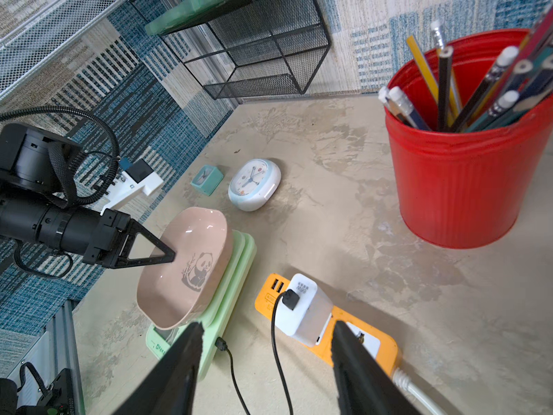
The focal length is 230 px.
> how far away is pixel column 419, row 295 from the camera in this shot
Report lengths in millimeters. Answer in a sentence.
It's about 251 mm away.
> Which is nearer to the camera, would you say: pixel column 343, row 207 or pixel column 437, row 228? Tell me briefly.
Pixel column 437, row 228, I think.
> Say the depth of pixel column 92, row 94. Report lengths in millimeters. Answer in a sentence.
The camera is 541 mm from pixel column 92, row 94.
> what depth is pixel column 11, row 245 at
Report lengths in millimeters. Answer in a sentence.
Its depth is about 509 mm.
> Depth reading at pixel column 240, row 122, in millimeters? Answer in a sentence.
It's roughly 682 mm from the lens.
> Calculate the distance from pixel column 11, row 245 to pixel column 240, row 122. Report lengths in millimeters. Answer in a sentence.
It's about 617 mm.
> Find the distance between pixel column 419, row 295 and pixel column 343, row 207. Report lengths in millimeters. Tell me briefly.
Somewhere around 142 mm.
> How far does pixel column 458, row 261 lie from the point of view of this shot, in millimeters? Tell me briefly.
Estimated at 252 mm.
